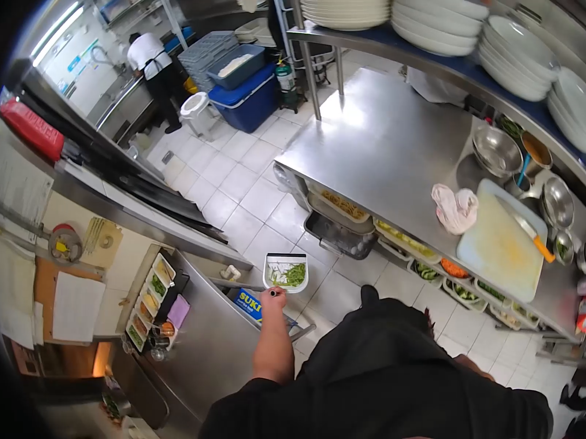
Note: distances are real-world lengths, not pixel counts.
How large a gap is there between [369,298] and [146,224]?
4.247 ft

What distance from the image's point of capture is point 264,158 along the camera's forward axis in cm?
201.6

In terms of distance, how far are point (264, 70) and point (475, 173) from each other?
2.025 meters

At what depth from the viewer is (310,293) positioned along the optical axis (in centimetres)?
153.8

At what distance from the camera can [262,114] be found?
6.910 ft

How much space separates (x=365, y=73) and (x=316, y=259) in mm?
1260

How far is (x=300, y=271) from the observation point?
55.96 inches

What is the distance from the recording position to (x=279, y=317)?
60.3 cm

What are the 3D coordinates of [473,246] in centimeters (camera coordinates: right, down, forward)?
(56.4, 9.0, 54.6)

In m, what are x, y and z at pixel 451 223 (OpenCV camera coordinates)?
(0.492, 0.015, 0.584)

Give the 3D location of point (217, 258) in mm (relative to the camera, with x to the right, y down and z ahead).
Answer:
(-459, 234, 1307)

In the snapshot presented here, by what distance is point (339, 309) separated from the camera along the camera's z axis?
1.428m

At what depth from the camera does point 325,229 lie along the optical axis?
4.259ft

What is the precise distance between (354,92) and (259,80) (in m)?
1.311

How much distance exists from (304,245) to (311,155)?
36.55 inches

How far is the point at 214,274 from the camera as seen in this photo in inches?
50.96

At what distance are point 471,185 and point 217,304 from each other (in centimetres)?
125.4

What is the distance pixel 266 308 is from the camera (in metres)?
0.630
